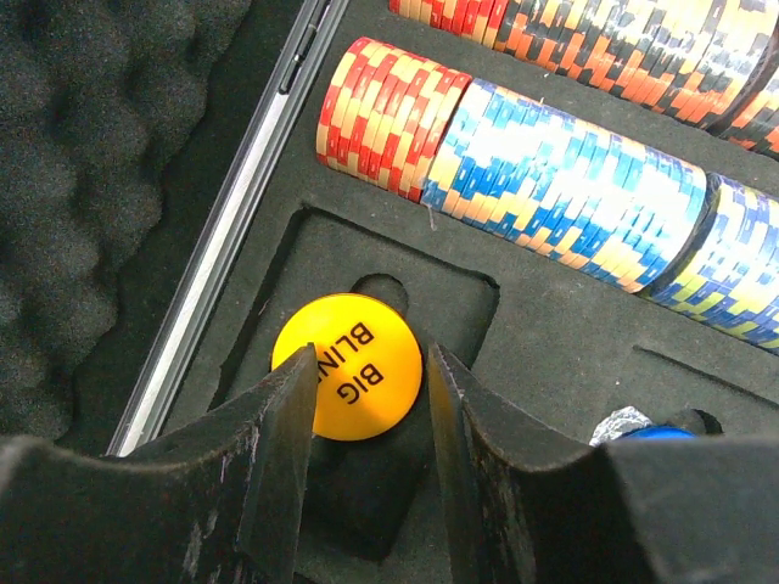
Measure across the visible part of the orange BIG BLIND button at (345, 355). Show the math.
Actual size ≈ 4.7 cm
Edge pixels: (311, 303), (392, 426)
Apparent size = √((392 − 311)² + (426 − 303)²) = 147 px
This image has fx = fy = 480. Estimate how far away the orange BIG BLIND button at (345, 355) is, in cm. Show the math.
Depth = focal length × actual size / apparent size = 480 × 4.7 / 147 = 15.3 cm
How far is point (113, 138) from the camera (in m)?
0.12
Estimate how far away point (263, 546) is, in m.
0.09
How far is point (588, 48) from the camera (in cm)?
13.3
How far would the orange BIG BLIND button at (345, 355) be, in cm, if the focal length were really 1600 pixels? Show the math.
Depth = focal length × actual size / apparent size = 1600 × 4.7 / 147 = 51.2 cm
